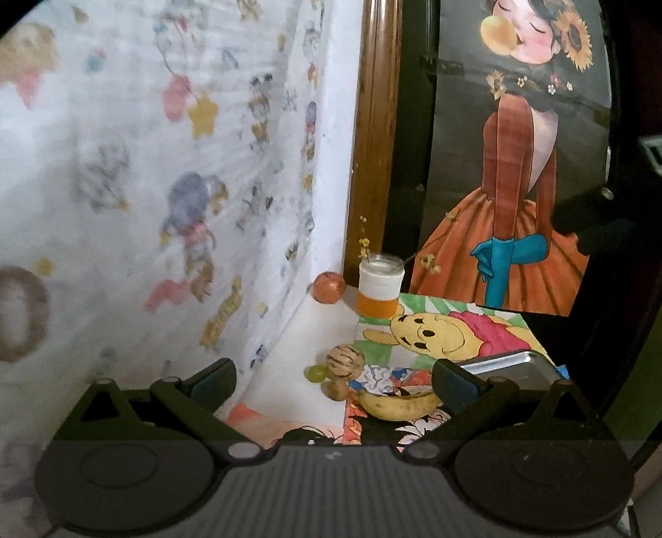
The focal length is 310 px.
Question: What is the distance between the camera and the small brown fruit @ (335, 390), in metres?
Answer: That's 0.357 metres.

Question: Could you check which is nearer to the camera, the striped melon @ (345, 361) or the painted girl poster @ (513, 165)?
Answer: the striped melon

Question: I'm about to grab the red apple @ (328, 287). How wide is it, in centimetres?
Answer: 6.1 centimetres or so.

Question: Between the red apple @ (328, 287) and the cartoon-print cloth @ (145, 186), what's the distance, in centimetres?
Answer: I'd say 46.4 centimetres.

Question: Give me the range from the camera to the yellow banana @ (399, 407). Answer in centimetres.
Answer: 32.5 centimetres from the camera.

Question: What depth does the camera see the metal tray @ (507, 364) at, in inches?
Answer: Its depth is about 16.6 inches.

